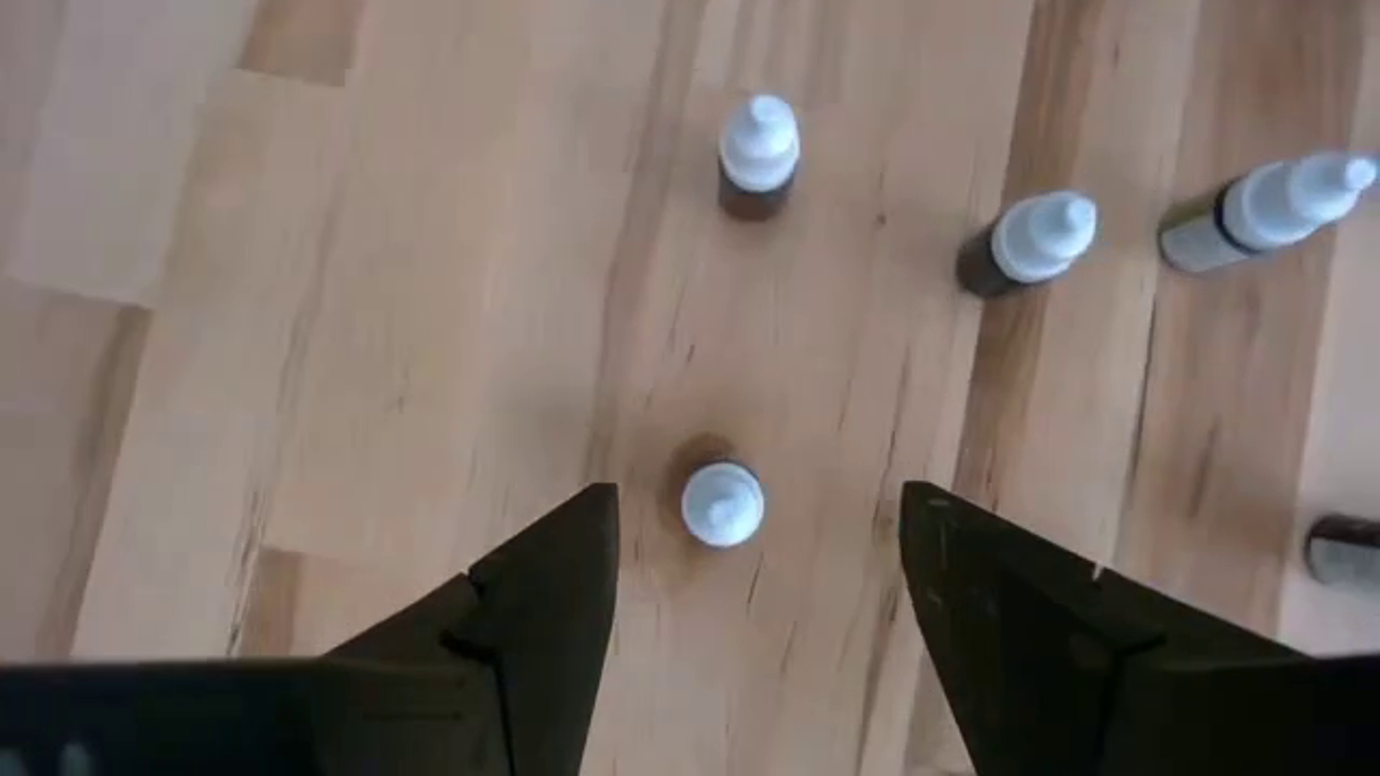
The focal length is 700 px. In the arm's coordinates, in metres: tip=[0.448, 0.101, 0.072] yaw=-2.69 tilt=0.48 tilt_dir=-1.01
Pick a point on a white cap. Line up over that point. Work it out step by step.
White cap: pixel (721, 499)
Spot straight below the gripper: (764, 501)
Gap right in the picture ≈ -0.010 m
Gap up in the picture ≈ 0.000 m
Picture right, in the arm's axes = (cos(yaw), sin(yaw)) = (cos(-2.69), sin(-2.69)) = (-0.900, -0.436)
Picture up, in the arm's axes = (-sin(yaw), cos(yaw)) = (0.436, -0.900)
Move = gap right × picture right + gap up × picture up = -0.010 × (-0.900, -0.436) + 0.000 × (0.436, -0.900) = (0.009, 0.004) m
New position = tip + move = (0.448, 0.101) + (0.009, 0.004) = (0.457, 0.105) m
Distance to move = √(0.009² + 0.004²) = 0.010 m
Lined up to begin with (within 0.02 m)? 0.010 < 0.02, so yes
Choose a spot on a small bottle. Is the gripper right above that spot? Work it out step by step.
Small bottle: pixel (1290, 195)
Spot straight below the gripper: (764, 501)
Gap right in the picture ≈ 0.112 m
Gap up in the picture ≈ 0.066 m
Picture right, in the arm's axes = (cos(yaw), sin(yaw)) = (cos(-2.69), sin(-2.69)) = (-0.900, -0.436)
Picture up, in the arm's axes = (-sin(yaw), cos(yaw)) = (0.436, -0.900)
Move = gap right × picture right + gap up × picture up = 0.112 × (-0.900, -0.436) + 0.066 × (0.436, -0.900) = (-0.072, -0.108) m
New position = tip + move = (0.448, 0.101) + (-0.072, -0.108) = (0.376, -0.007) m
Distance to move = √((-0.072)² + (-0.108)²) = 0.130 m
Lined up (within 0.02 m)? 0.130 ≥ 0.02, so no
